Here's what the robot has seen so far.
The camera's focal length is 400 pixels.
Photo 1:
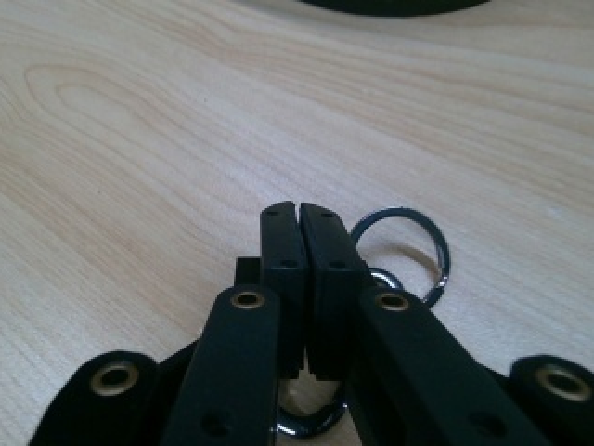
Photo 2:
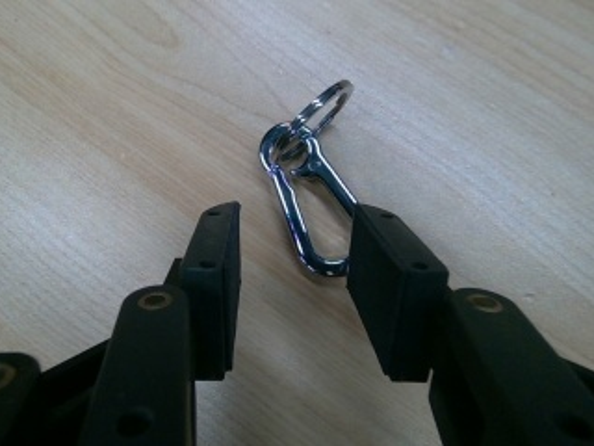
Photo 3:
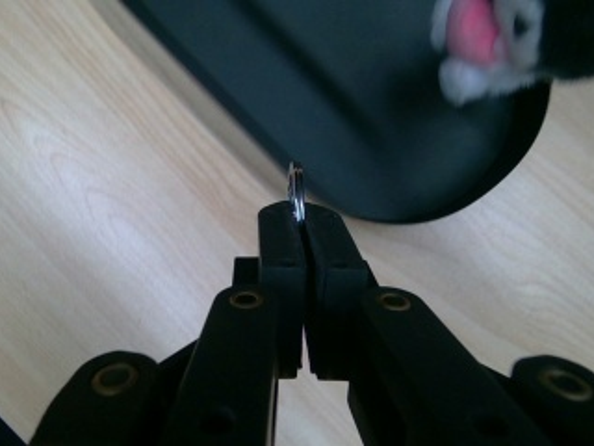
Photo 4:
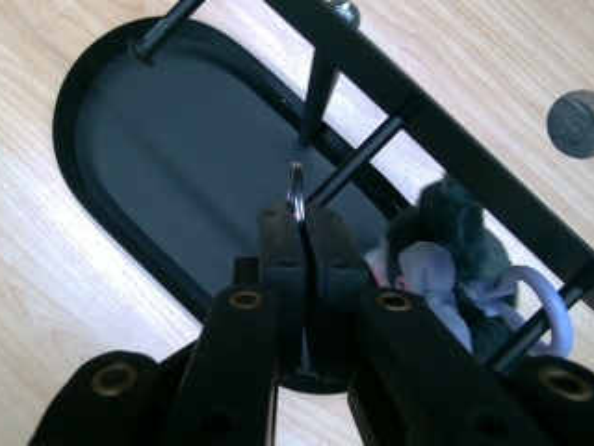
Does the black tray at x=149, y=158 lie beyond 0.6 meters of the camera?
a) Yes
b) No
b
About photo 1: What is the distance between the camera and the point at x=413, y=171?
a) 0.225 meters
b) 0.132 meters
b
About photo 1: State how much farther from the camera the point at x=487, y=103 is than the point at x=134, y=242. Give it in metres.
0.023 meters
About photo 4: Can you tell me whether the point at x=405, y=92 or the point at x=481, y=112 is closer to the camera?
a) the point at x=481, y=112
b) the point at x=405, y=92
b
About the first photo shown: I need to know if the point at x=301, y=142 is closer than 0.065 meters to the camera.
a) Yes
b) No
b
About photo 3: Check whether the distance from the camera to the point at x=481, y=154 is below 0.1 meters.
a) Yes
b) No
b
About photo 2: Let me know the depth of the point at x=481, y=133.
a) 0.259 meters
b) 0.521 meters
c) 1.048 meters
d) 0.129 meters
d
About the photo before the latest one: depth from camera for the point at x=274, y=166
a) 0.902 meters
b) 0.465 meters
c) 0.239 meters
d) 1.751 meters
c
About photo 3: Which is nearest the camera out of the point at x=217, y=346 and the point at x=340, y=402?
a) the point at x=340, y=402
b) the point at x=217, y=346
b
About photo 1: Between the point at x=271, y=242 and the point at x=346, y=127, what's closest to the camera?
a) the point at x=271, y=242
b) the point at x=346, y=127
a
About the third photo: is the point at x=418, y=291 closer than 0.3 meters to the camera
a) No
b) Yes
b
